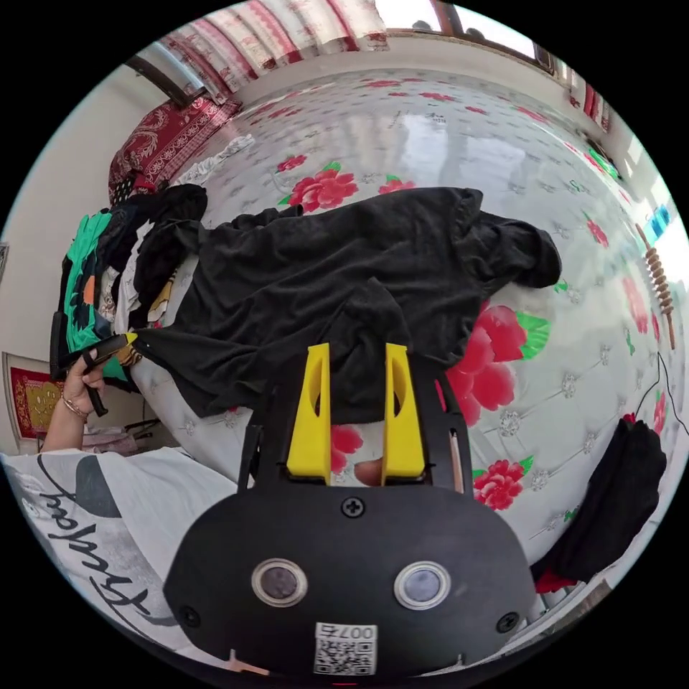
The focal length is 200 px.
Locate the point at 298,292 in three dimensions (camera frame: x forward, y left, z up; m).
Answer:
(0.285, 0.067, 0.089)

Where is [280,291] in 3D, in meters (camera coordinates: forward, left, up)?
(0.292, 0.096, 0.095)

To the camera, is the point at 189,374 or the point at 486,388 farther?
the point at 189,374

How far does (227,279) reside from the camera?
1.063 feet

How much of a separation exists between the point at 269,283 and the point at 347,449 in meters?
0.275

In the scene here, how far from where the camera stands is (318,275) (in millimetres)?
283

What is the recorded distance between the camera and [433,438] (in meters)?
0.065

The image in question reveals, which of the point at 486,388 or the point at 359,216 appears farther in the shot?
the point at 359,216

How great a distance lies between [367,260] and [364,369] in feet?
0.505

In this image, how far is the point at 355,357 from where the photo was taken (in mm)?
241

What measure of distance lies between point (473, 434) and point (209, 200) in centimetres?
87.4

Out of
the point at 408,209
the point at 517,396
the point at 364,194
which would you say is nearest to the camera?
the point at 517,396

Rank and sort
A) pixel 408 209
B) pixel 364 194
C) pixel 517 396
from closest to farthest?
pixel 517 396 → pixel 408 209 → pixel 364 194

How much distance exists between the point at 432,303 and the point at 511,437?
0.207 metres

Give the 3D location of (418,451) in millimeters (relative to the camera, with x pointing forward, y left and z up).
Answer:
(62, -26, -34)

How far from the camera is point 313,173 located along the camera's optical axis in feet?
1.139

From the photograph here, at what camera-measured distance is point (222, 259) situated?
12.83 inches

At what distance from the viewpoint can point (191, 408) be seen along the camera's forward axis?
11.96 inches

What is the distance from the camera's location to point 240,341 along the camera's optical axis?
0.301 metres

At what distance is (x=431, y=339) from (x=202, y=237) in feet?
1.661

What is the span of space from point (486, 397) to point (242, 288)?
0.407m

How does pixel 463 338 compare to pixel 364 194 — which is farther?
pixel 364 194

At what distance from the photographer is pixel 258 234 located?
29.8 cm
